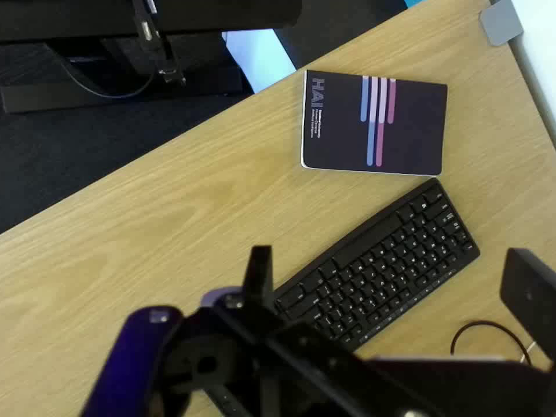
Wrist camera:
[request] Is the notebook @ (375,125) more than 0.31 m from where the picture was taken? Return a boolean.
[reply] True
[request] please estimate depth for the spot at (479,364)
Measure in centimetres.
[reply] 9.1 cm.
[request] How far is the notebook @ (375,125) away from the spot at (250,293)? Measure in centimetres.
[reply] 49.3 cm.
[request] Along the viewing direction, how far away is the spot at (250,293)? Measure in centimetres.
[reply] 12.4 cm.
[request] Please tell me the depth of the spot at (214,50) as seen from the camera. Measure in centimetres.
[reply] 120.9 cm.
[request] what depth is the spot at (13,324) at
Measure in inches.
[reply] 21.6 in.
